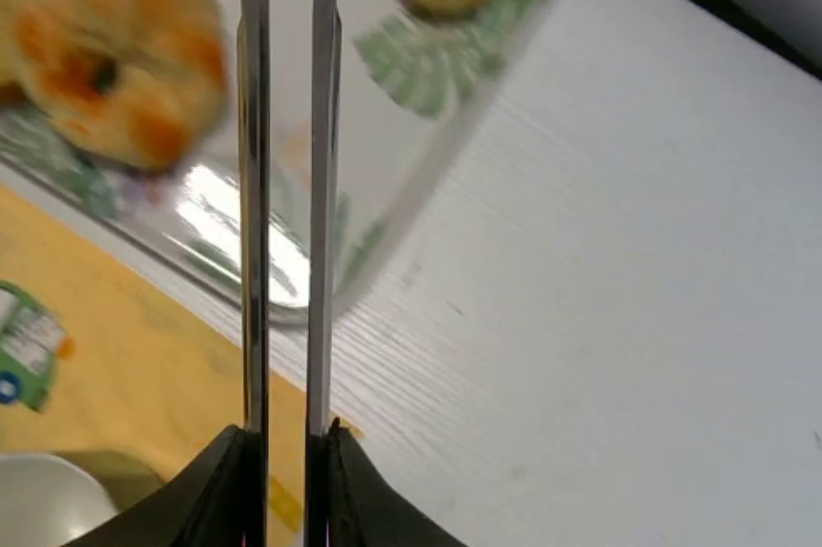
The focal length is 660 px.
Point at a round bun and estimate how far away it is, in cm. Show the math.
Location: (120, 62)
Edges: (17, 64), (224, 64)
Apparent span = 224 - 17 = 207 px
Actual span ≈ 10.6 cm
Depth = focal length * actual span / apparent span = 660 * 10.6 / 207 = 33.8 cm
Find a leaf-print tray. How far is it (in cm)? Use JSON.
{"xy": [417, 75], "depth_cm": 37.8}
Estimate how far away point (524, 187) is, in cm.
37.7
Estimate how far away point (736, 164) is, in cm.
37.7
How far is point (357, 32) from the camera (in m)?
0.379
